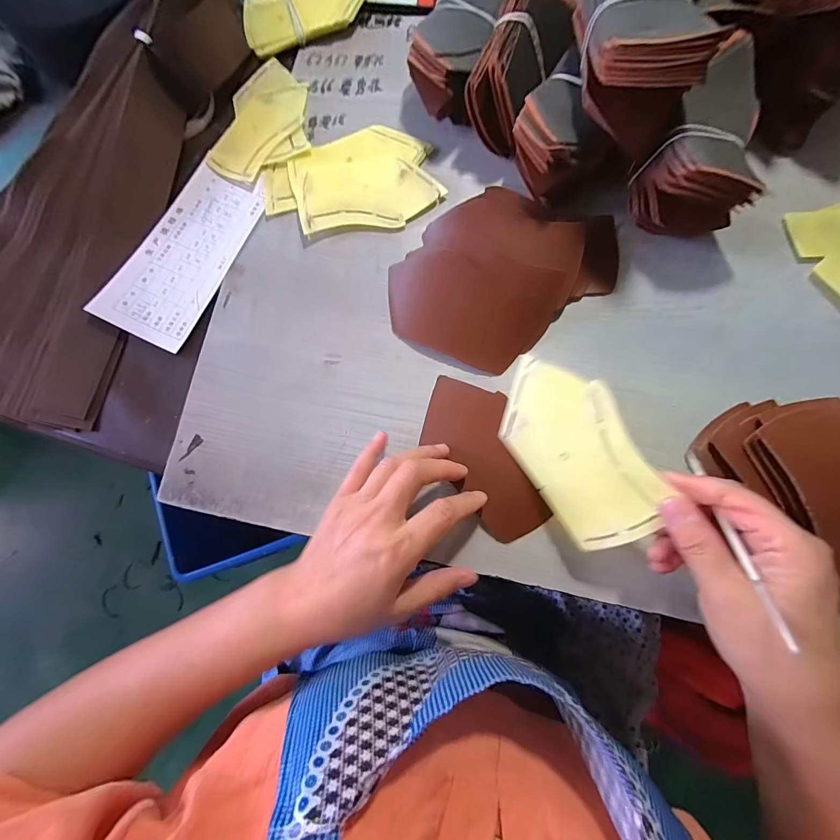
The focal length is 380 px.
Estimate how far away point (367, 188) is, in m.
0.370
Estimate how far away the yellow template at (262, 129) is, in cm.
40.0
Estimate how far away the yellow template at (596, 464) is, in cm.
27.7
